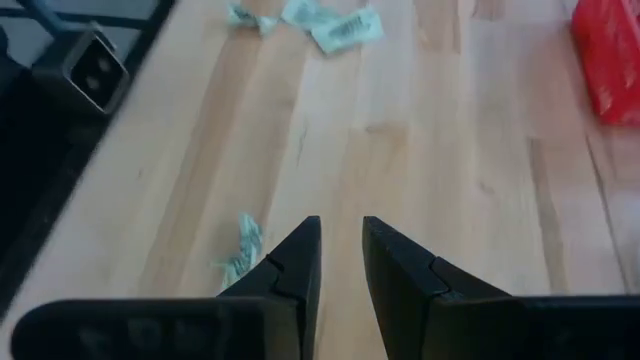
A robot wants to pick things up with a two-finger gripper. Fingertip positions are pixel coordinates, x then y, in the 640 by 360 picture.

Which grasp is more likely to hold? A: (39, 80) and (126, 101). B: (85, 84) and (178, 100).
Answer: A

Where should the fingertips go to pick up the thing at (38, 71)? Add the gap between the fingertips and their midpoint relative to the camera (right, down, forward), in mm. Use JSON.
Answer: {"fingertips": [[35, 100], [138, 67]], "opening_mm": 75, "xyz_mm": [-172, -72, 242]}

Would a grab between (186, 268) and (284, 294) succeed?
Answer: No

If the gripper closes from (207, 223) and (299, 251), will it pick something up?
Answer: Yes

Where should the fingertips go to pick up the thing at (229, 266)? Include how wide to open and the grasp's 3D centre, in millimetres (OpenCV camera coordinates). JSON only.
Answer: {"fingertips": [[204, 233], [294, 256]], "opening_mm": 60, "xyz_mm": [-43, 41, 204]}

